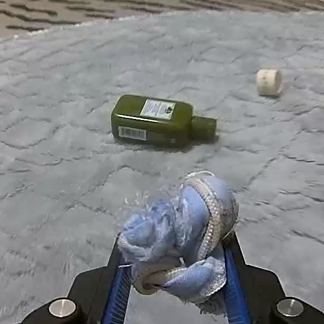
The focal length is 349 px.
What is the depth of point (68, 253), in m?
0.248
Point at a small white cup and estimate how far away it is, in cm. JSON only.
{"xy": [268, 82], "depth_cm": 42.3}
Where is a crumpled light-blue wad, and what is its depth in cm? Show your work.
Location: (180, 230)
Edge pixels: (119, 239), (222, 245)
Apparent size = sqrt((222 - 119)^2 + (245 - 239)^2) = 103 px
True size ≈ 3.0 cm
Distance = focal length * true size / apparent size = 349 * 3.0 / 103 = 10.2 cm
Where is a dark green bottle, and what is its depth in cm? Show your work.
Location: (160, 122)
Edge pixels: (111, 116), (216, 131)
Apparent size = sqrt((216 - 111)^2 + (131 - 116)^2) = 106 px
True size ≈ 10.8 cm
Distance = focal length * true size / apparent size = 349 * 10.8 / 106 = 35.6 cm
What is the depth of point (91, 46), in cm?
58.7
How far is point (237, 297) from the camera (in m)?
0.082
